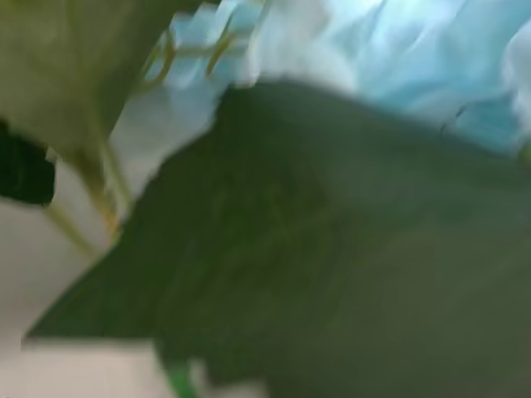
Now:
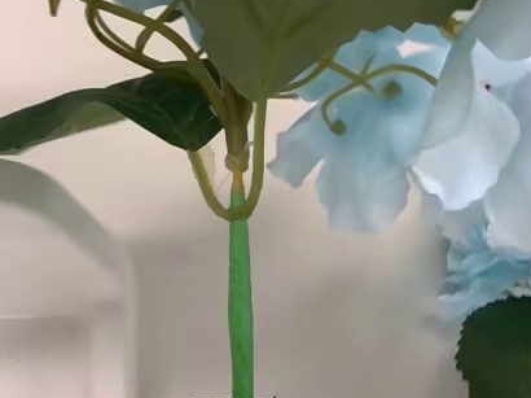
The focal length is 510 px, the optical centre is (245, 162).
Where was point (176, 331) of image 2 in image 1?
out of view
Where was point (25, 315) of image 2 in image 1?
out of view
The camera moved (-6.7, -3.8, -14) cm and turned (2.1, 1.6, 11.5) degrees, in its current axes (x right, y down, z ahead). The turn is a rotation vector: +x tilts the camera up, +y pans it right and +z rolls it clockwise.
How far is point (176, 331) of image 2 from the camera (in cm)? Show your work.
Match in image 1: out of view, so can't triangulate
Estimated depth ≈ 25.0 cm
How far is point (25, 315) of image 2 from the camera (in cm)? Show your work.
Match in image 1: out of view, so can't triangulate
Estimated depth ≈ 23.2 cm
